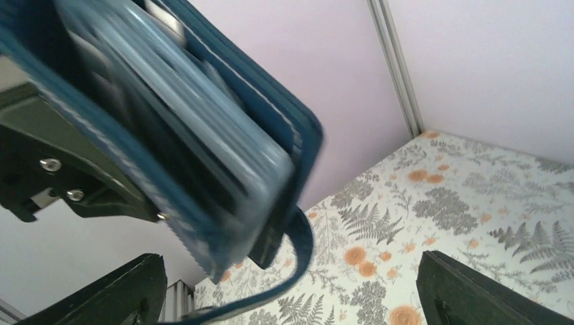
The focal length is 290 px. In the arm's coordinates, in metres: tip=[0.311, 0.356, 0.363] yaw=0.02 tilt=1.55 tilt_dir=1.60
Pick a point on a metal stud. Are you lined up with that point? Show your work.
Metal stud: at (51, 164)
Going straight down, the gripper lands: below the image
Error right in the image ~ -0.099 m
Error up in the image ~ 0.048 m
Image right, in the arm's axes = (cos(yaw), sin(yaw)) = (cos(0.02), sin(0.02)) = (1.000, 0.020)
Image up, in the arm's axes = (-sin(yaw), cos(yaw)) = (-0.020, 1.000)
Move = error right * image right + error up * image up = -0.099 * (1.000, 0.020) + 0.048 * (-0.020, 1.000) = (-0.100, 0.046) m
Goal = tip + move = (0.311, 0.356) + (-0.100, 0.046) = (0.211, 0.402) m
Length of the move = sqrt((-0.100)**2 + 0.046**2) = 0.110 m
Lined up (within 0.02 m)? 0.110 >= 0.02, so no
